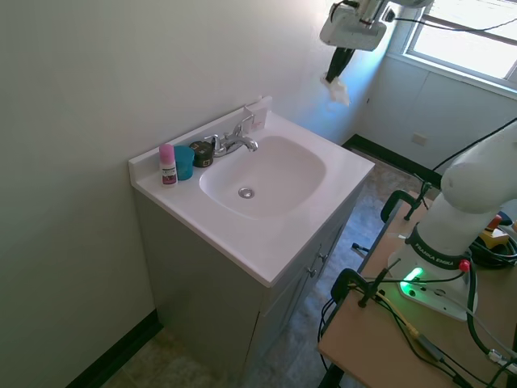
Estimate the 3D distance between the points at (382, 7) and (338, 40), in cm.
11.4
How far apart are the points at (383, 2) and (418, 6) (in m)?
0.08
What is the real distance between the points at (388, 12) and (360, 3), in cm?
9.0
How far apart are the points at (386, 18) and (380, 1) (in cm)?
7.2
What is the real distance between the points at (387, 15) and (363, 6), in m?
0.09
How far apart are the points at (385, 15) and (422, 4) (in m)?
0.11
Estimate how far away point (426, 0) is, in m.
0.66
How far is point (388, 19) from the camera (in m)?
0.78
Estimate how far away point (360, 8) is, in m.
0.73
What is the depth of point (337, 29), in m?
0.74
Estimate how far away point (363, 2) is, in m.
0.72
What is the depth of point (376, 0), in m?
0.71
